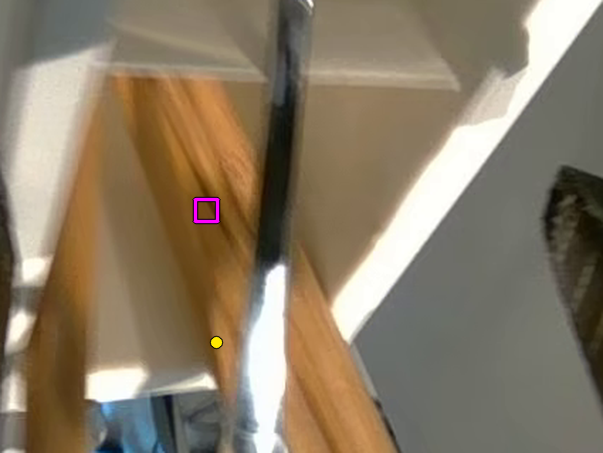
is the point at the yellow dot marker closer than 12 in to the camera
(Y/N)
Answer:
Y
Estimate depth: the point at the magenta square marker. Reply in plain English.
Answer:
Around 7.2 in.
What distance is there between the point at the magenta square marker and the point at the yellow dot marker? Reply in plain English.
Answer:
That's roughly 1.0 in.
